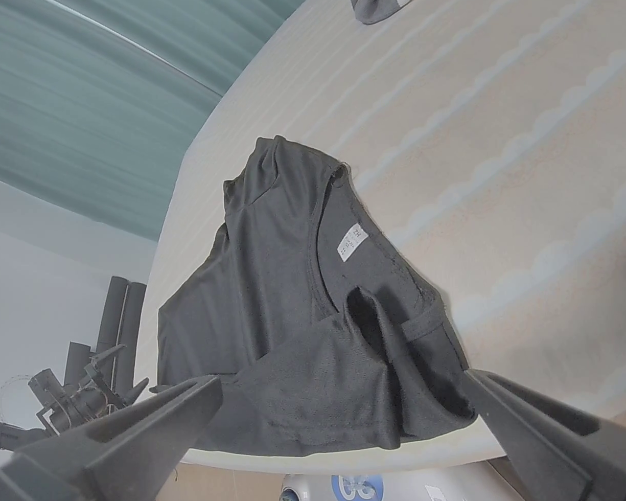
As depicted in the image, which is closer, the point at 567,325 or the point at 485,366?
the point at 567,325

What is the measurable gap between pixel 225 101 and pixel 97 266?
1943mm

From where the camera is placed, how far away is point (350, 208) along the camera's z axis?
240 mm

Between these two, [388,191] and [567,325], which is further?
[388,191]

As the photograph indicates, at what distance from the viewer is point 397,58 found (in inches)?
10.46

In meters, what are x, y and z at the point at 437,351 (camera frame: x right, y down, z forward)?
(0.072, 0.060, 0.140)

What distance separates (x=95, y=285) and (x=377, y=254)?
2629 mm

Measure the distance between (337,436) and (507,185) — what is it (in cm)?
20.8

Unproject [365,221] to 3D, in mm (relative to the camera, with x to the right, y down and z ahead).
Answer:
(44, -25, 222)

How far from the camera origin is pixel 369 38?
33.1 cm

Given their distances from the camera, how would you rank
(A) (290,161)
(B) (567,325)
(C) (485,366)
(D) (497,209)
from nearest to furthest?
(B) (567,325) < (C) (485,366) < (D) (497,209) < (A) (290,161)

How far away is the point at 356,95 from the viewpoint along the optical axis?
301mm

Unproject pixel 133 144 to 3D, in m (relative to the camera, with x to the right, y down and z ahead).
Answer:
(-1.302, -0.749, 1.637)

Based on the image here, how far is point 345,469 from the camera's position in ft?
0.561

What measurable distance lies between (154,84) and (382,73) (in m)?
1.697

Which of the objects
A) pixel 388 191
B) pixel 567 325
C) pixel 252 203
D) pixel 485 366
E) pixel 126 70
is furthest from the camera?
pixel 126 70

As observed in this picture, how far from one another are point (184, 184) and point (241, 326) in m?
0.922

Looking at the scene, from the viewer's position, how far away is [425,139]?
203mm

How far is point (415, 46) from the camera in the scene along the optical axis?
249 millimetres

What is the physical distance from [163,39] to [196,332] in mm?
1618

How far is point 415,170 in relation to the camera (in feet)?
0.664

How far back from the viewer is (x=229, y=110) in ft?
2.999

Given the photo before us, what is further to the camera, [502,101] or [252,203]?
[252,203]
